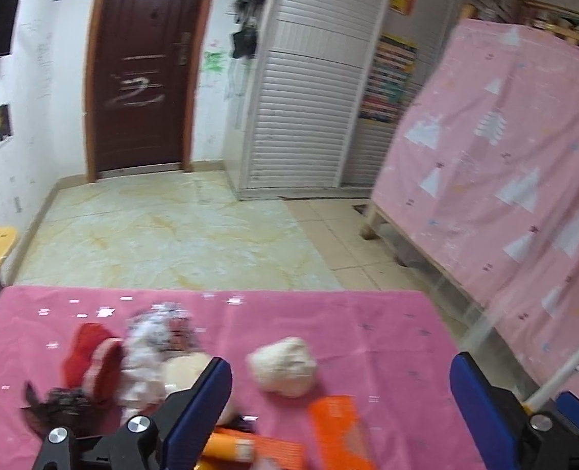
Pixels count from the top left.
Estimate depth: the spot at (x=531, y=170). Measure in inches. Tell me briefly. Relative to the camera, the spot at (x=531, y=170) sits at a depth of 40.2 inches.
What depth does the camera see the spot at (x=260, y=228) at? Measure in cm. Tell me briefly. The z-distance from the camera to the spot at (x=260, y=228) is 191.5 centimetres.
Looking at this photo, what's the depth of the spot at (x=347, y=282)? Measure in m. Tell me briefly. From the viewpoint of this photo, the spot at (x=347, y=282) is 1.590 metres away.
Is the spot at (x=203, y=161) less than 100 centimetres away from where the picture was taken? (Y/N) N
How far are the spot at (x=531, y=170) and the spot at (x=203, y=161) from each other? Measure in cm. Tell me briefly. Measured point to point, the spot at (x=531, y=170) and the spot at (x=203, y=161) are 232.7 centimetres apart.
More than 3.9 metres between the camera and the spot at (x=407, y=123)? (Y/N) N
